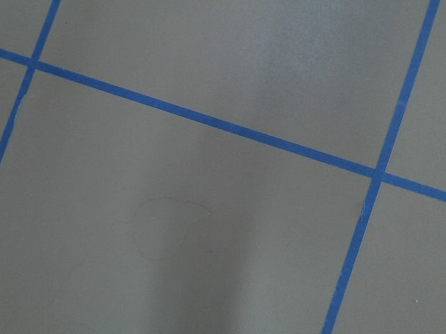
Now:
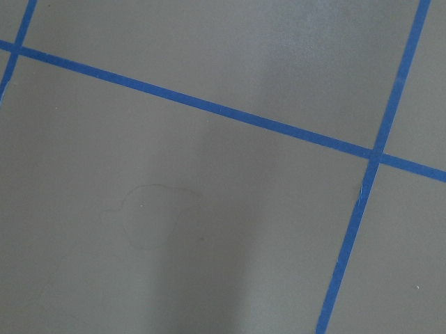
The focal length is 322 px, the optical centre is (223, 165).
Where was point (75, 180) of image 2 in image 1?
[88, 192]
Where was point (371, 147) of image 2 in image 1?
[374, 167]
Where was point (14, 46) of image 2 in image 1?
[31, 61]
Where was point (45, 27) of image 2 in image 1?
[62, 43]
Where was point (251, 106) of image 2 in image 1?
[259, 125]
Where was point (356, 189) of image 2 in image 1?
[359, 206]
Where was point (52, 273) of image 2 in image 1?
[63, 282]
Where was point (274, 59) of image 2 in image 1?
[283, 80]
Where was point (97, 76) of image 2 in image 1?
[112, 92]
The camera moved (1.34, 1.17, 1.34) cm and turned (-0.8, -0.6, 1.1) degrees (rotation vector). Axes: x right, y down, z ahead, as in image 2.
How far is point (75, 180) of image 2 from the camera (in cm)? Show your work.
Match in image 1: (88, 192)
Lens distortion: small
Without the rotation = (88, 192) rotated by (0.8, 0.6, -1.1) degrees = (93, 190)
Shift in x = 93 - 75 = 18 px
Pixels from centre = 93 - 223 = -130 px
Depth = (focal length * move right - pixels from centre * move ahead) / shift = (322 * 1.34 - (-130) * 1.34) / 18 = (431.48 - (-174.2)) / 18 = 605.68 / 18 = 33.6 cm
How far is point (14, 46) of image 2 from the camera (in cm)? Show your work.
Match in image 1: (31, 61)
Lens distortion: small
Without the rotation = (31, 61) rotated by (0.8, 0.6, -1.1) degrees = (33, 60)
Shift in x = 33 - 14 = 19 px
Pixels from centre = 33 - 223 = -190 px
Depth = (focal length * move right - pixels from centre * move ahead) / shift = (322 * 1.34 - (-190) * 1.34) / 19 = (431.48 - (-254.6)) / 19 = 686.08 / 19 = 36.1 cm
